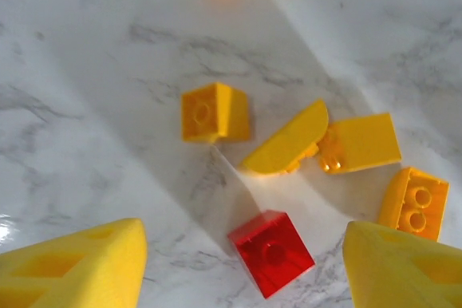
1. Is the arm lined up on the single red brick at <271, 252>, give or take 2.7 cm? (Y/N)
N.
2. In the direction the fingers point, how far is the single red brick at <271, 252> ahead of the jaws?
0.043 m.
